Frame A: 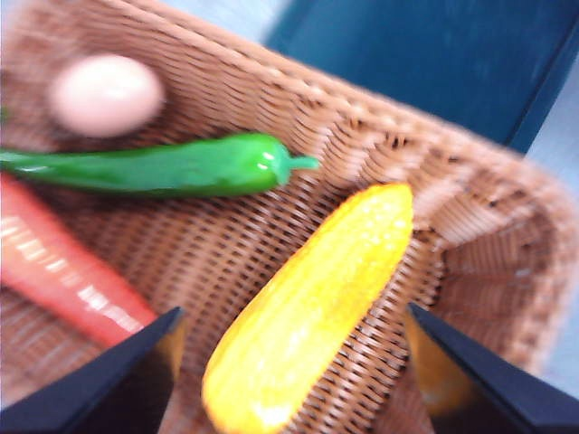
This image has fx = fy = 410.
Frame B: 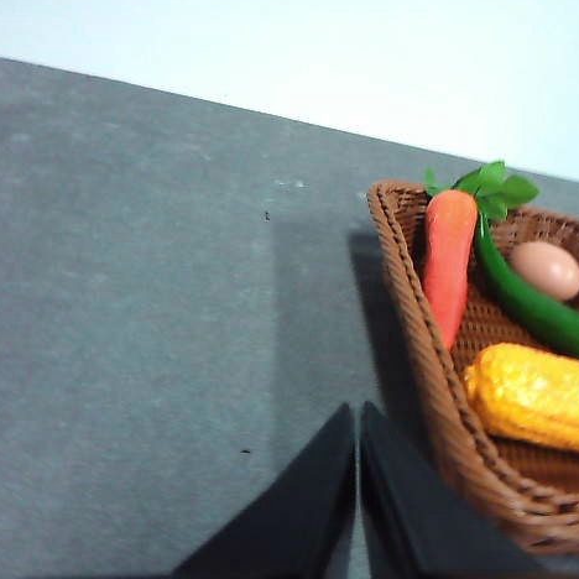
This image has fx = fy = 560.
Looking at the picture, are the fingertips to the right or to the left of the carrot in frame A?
right
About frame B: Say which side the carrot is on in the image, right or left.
right
